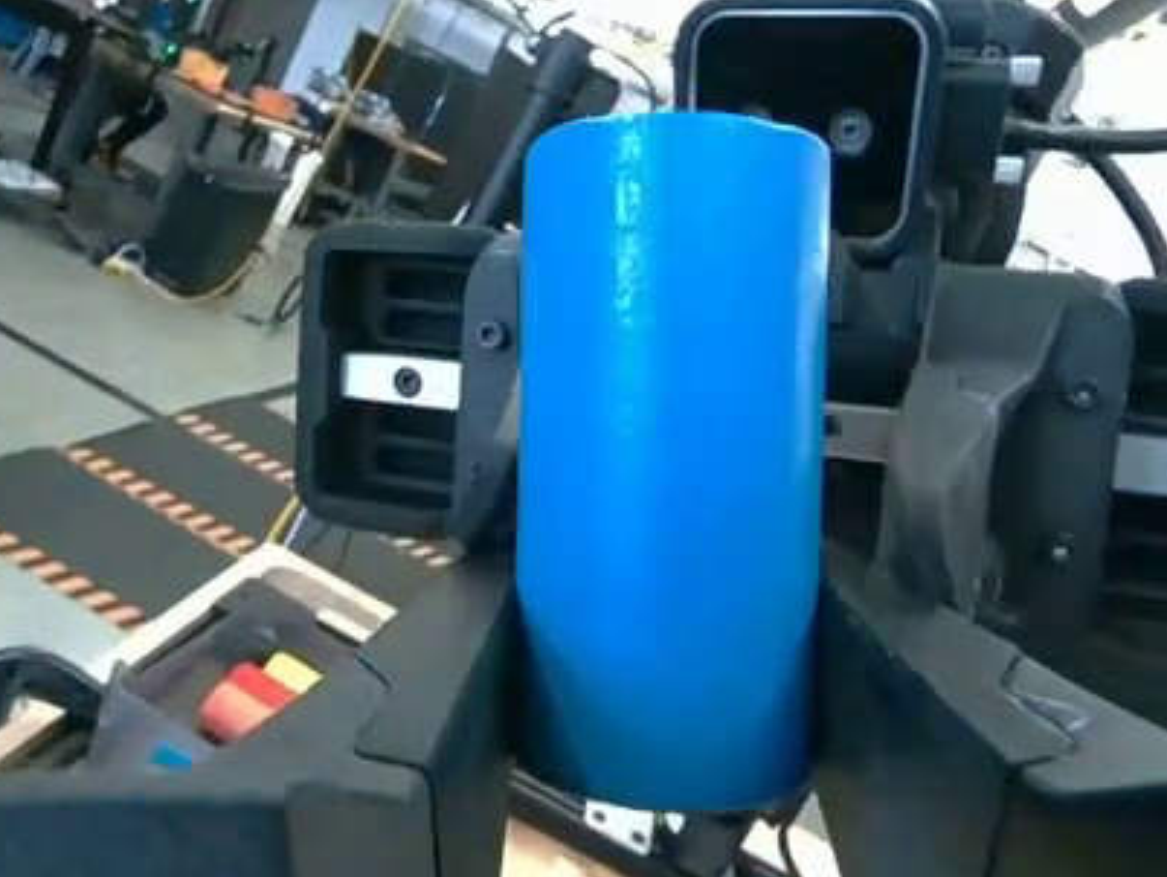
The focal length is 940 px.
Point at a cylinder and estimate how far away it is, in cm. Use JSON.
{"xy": [674, 198], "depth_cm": 8.2}
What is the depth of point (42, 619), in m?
1.89
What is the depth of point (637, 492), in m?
0.08
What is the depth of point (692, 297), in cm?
8.2
